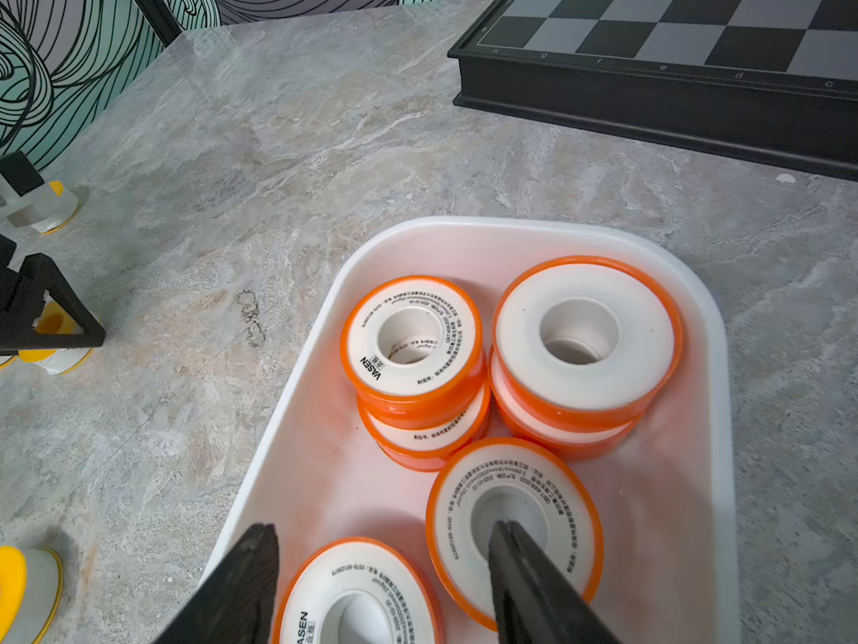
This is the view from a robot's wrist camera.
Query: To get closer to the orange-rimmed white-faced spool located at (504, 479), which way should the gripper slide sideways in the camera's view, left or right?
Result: right
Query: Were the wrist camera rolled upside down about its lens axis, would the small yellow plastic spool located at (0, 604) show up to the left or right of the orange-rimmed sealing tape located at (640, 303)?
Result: right
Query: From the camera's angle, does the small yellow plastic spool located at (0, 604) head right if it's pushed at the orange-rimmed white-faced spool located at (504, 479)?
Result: yes
